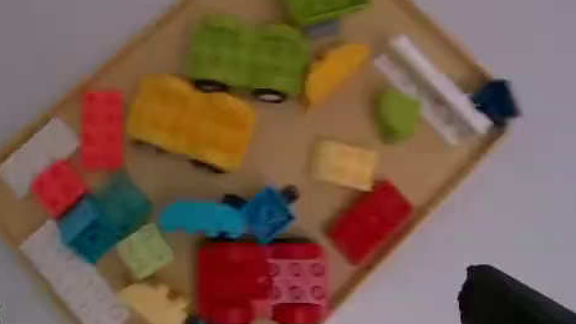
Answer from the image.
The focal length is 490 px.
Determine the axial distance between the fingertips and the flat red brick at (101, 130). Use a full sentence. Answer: Along the tool axis, the flat red brick at (101, 130) sits beyond the tool tip by 27.7 cm.
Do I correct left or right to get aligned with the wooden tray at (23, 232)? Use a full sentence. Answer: Measured against the claw, the wooden tray at (23, 232) lies left.
